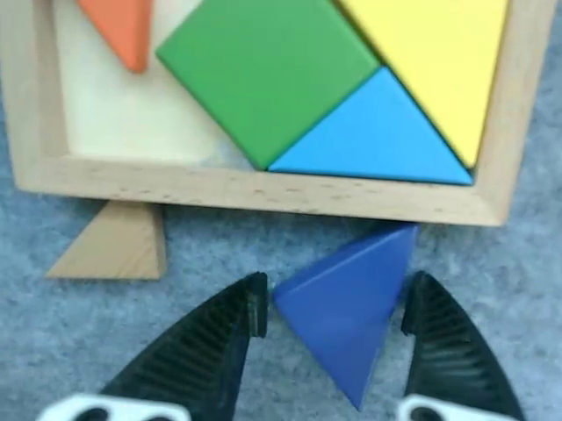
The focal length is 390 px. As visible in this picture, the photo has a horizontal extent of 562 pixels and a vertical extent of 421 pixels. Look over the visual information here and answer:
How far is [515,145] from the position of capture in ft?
0.297

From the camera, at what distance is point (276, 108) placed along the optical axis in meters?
0.089

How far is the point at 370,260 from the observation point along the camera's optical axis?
10.5 centimetres

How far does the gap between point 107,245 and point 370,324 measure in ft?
0.249

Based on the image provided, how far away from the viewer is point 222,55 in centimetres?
8.6

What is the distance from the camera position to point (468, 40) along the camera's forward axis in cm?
8.3

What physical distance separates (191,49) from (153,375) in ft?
0.229

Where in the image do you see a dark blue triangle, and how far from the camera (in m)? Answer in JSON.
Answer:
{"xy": [347, 299], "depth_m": 0.108}

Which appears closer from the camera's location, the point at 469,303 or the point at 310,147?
the point at 310,147

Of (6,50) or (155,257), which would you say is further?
(155,257)

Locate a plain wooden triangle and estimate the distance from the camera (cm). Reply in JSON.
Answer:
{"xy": [118, 250], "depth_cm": 11.0}

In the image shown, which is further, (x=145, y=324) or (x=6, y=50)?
(x=145, y=324)

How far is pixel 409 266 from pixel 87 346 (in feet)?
0.353

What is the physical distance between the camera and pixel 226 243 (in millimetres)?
116

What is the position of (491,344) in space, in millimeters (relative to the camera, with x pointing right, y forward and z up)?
(61, 121, -41)

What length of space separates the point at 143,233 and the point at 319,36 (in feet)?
0.221

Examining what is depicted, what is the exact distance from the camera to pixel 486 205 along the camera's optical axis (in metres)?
0.095

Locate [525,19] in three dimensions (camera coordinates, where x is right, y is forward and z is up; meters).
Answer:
(0.049, 0.082, 0.040)

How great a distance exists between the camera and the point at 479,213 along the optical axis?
0.313ft
